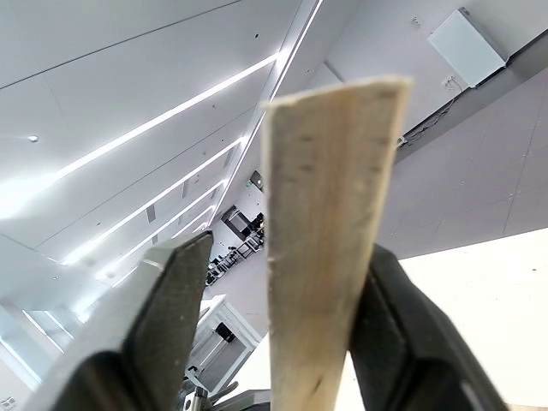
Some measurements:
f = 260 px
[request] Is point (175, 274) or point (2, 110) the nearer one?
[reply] point (175, 274)
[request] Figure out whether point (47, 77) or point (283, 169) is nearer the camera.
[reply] point (283, 169)
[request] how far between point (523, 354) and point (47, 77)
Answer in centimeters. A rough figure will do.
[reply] 244 cm
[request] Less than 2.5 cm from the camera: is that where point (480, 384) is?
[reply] no
